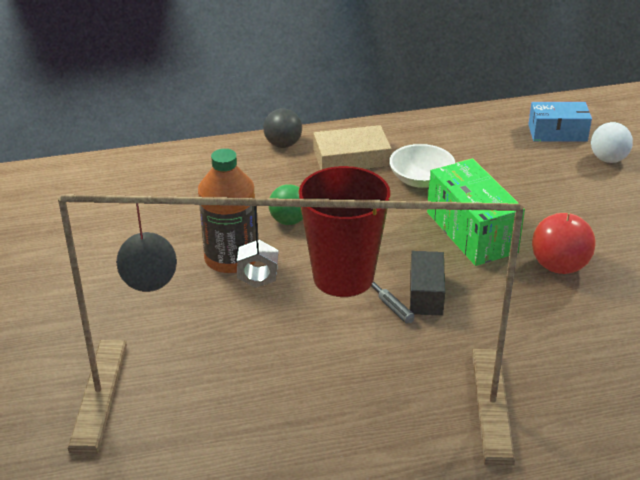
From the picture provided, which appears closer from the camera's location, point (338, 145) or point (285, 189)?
point (285, 189)

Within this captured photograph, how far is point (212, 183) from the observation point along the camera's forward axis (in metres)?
1.23

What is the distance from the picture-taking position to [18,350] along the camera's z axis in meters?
1.19

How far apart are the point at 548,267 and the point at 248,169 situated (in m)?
0.45

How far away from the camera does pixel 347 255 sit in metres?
0.99

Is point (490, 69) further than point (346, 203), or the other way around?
point (490, 69)

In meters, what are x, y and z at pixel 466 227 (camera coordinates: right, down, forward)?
(0.182, -0.016, 1.297)

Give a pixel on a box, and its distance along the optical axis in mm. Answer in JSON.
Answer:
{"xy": [473, 226], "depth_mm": 1279}

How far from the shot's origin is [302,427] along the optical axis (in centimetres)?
109.2

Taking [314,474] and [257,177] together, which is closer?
[314,474]

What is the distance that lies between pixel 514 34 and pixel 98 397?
2.97m

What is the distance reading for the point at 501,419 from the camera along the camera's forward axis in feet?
3.56

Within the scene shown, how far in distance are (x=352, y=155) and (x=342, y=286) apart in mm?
468

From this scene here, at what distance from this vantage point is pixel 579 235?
1.25 meters

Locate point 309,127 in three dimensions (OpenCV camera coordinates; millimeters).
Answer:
(-16, -169, 1565)

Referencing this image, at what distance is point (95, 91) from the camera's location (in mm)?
3459

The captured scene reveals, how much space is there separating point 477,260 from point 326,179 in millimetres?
344

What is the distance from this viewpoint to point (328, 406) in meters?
1.12
